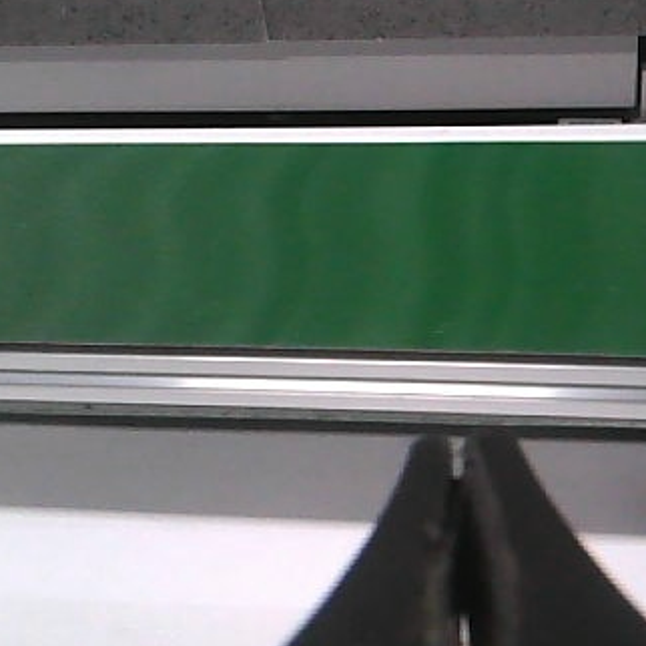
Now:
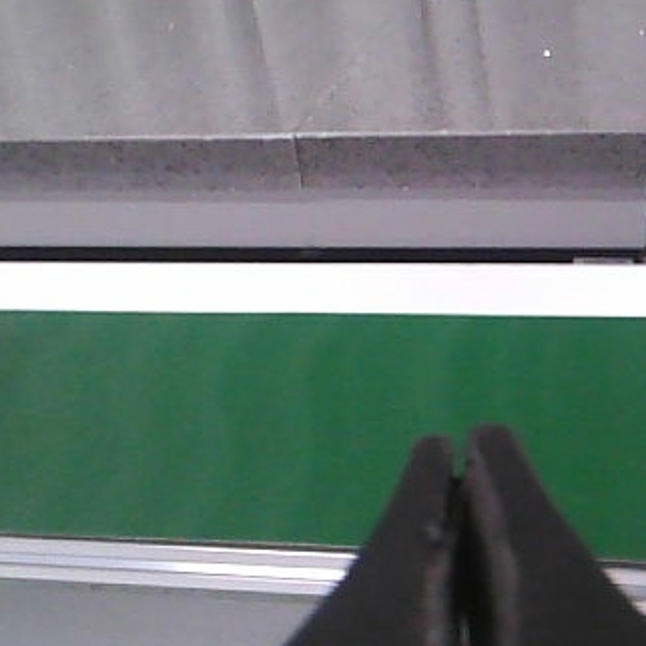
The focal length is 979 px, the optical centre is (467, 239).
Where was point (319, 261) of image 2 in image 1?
[290, 124]
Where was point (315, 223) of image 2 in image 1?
[285, 81]
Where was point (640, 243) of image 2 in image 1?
[630, 102]
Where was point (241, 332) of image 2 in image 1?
[198, 161]
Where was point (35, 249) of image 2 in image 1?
out of view
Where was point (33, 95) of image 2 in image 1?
out of view
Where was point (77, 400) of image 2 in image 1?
[17, 225]
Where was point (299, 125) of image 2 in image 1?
out of view
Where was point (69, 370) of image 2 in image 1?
[9, 198]
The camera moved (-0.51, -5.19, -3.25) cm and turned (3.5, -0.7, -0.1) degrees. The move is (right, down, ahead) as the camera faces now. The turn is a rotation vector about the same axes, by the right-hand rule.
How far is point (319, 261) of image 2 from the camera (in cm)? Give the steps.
Same point in image 1: (290, 124)
Lens distortion: small
Corrected for the turn = (290, 124) rotated by (-3.5, 0.7, 0.1) degrees = (303, 184)
Disparity in y = 184 - 261 = -77 px
Pixels from centre = 184 - 239 = -55 px
Depth = (focal length * move down - pixels from centre * move ahead) / disparity = (979 * (-5.19) - (-55) * (-3.25)) / (-77) = (-5081.01 - 178.75) / (-77) = -5259.76 / (-77) = 68.3 cm
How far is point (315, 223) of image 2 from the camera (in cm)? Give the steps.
Same point in image 1: (285, 81)
Lens distortion: small
Corrected for the turn = (285, 81) rotated by (-3.5, 0.7, 0.1) degrees = (299, 142)
Disparity in y = 142 - 223 = -81 px
Pixels from centre = 142 - 239 = -97 px
Depth = (focal length * move down - pixels from centre * move ahead) / disparity = (979 * (-5.19) - (-97) * (-3.25)) / (-81) = (-5081.01 - 315.25) / (-81) = -5396.26 / (-81) = 66.6 cm
